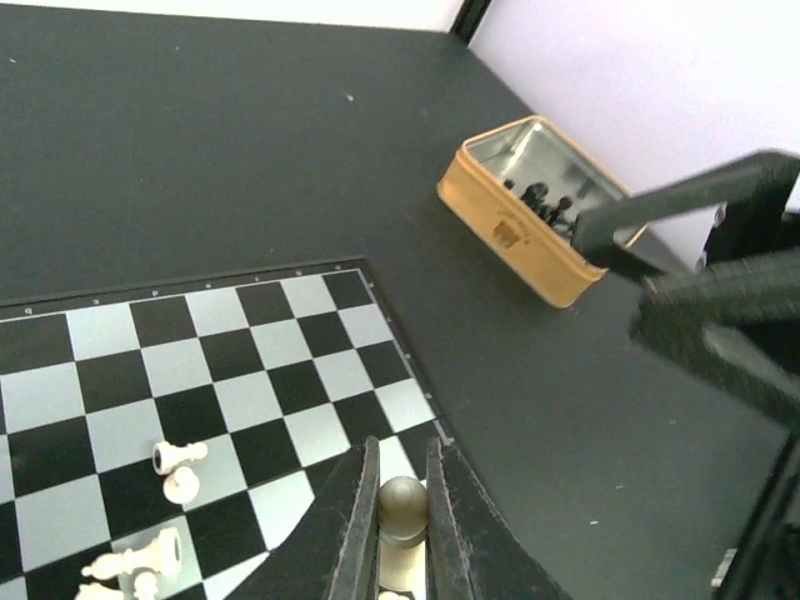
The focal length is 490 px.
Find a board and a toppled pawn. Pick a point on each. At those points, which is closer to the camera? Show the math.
Board: at (284, 365), depth ≈ 30.4 cm
Toppled pawn: at (168, 455), depth ≈ 23.6 cm
Compare the depths: 23.6 < 30.4
Answer: toppled pawn
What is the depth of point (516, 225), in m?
0.46
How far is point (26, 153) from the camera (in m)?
0.34
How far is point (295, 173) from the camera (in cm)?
43.5
